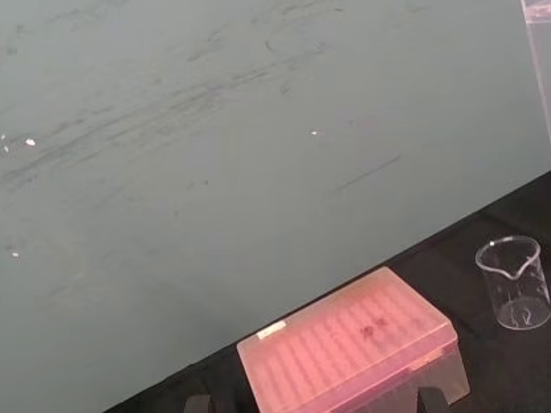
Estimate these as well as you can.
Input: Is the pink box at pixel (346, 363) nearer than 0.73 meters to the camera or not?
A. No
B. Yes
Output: B
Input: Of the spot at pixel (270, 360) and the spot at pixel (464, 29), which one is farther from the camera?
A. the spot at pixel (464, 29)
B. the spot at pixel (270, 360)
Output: A
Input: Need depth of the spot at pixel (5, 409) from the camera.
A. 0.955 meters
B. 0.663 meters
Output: B
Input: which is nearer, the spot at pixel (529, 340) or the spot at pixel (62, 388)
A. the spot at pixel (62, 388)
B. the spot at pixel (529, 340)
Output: B
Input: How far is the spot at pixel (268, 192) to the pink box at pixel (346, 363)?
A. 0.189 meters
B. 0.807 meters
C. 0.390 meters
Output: C
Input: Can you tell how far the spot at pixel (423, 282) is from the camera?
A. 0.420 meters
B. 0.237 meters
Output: A
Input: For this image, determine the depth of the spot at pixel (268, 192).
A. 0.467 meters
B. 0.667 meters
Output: B
